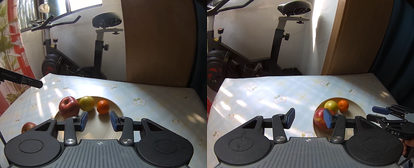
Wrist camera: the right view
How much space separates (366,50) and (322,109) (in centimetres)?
41.8

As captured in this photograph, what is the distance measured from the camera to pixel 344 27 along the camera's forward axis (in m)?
0.32

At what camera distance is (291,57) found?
1.04 m

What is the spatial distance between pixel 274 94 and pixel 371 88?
1.571ft

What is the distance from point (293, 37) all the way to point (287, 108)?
0.81 m

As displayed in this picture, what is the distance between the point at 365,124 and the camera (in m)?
0.08

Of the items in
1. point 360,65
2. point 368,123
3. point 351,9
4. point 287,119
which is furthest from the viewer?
point 360,65

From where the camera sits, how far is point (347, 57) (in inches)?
17.50

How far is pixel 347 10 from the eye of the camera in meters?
0.27

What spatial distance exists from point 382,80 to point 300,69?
90.0 centimetres

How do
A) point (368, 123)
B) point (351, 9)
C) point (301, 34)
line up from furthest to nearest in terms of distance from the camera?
point (301, 34) → point (351, 9) → point (368, 123)

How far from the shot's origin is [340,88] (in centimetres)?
41.5

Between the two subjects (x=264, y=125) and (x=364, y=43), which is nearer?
(x=264, y=125)

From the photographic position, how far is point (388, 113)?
0.20 meters

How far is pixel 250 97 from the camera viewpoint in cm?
32.0

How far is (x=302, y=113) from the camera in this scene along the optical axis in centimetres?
30.7

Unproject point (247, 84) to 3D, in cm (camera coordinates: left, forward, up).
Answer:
(26.9, 36.3, 1.5)

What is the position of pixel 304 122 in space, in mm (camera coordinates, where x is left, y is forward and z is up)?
(15, 286, -109)

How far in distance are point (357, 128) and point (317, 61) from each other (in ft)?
1.98

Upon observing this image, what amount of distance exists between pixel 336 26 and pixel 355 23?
0.294 feet

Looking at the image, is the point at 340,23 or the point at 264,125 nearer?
the point at 264,125

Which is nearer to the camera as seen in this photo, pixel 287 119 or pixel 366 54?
pixel 287 119

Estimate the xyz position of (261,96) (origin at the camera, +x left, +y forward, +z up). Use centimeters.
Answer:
(17.6, 33.0, -3.5)
